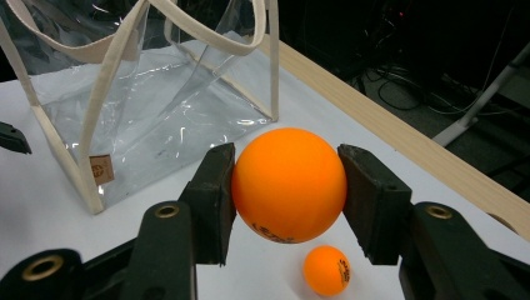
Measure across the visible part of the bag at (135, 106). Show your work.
Physical size ≈ 32.3 cm
Endpoints: (31, 106), (276, 106)
Size in the image = 276 − 31 = 245 px
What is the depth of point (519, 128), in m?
1.502
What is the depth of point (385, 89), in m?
1.662
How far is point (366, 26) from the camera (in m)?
1.536
